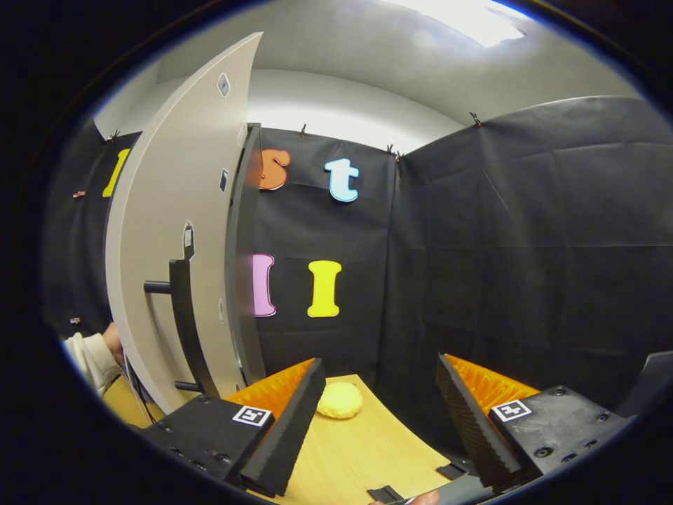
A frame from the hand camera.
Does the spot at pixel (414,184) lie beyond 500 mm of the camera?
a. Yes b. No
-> a
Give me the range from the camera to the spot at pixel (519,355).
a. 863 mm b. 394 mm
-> b
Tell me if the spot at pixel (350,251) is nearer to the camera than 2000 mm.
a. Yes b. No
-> a
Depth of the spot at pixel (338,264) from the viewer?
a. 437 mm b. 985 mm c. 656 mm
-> b
